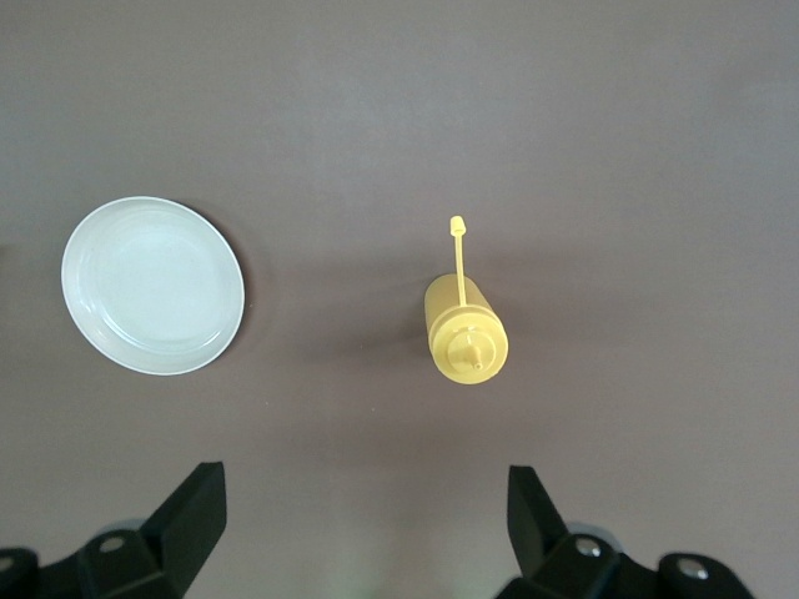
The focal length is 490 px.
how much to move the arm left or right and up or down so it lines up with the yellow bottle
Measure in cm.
In the wrist camera view, aligning the jaws with the yellow bottle takes a move of 6.4 centimeters right and 0.6 centimeters up.
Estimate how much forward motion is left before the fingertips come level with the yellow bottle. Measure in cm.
Along the tool axis, the yellow bottle sits beyond the tool tip by 21.7 centimeters.
